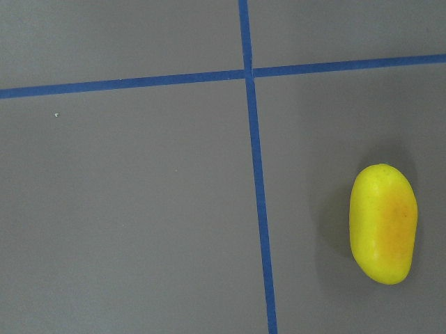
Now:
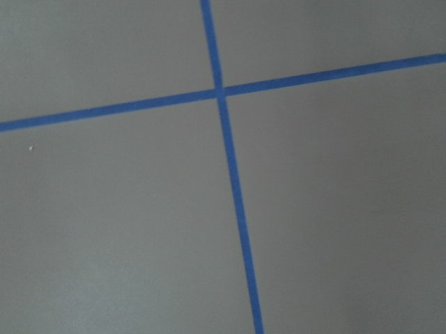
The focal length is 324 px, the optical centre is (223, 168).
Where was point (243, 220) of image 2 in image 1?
[263, 200]
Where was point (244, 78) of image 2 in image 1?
[273, 62]
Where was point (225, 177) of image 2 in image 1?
[248, 156]
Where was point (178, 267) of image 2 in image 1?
[194, 244]
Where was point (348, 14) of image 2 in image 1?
[371, 11]
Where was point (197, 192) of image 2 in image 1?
[220, 169]
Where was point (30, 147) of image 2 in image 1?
[56, 114]
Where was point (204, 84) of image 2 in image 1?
[234, 65]
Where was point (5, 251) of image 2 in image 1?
[17, 218]
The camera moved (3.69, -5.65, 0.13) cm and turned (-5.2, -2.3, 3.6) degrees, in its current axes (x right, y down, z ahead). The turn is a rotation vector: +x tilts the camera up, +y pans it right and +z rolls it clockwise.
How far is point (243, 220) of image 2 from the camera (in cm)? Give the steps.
In image 1: (263, 200)
Lens distortion: small
Corrected for the turn = (263, 200) rotated by (5.2, 2.3, -3.6) degrees = (277, 168)
Shift in y = 168 - 220 = -52 px
Pixels from centre = 168 - 168 = 0 px
Depth = (focal length * move down - pixels from centre * move ahead) / shift = (324 * (-5.65) - 0 * 0.13) / (-52) = (-1830.6 - 0) / (-52) = -1830.6 / (-52) = 35.2 cm
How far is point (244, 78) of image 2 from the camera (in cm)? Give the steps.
In image 1: (273, 62)
Lens distortion: small
Corrected for the turn = (273, 62) rotated by (5.2, 2.3, -3.6) degrees = (280, 24)
Shift in y = 24 - 78 = -54 px
Pixels from centre = 24 - 168 = -144 px
Depth = (focal length * move down - pixels from centre * move ahead) / shift = (324 * (-5.65) - (-144) * 0.13) / (-54) = (-1830.6 - (-18.72)) / (-54) = -1811.88 / (-54) = 33.6 cm
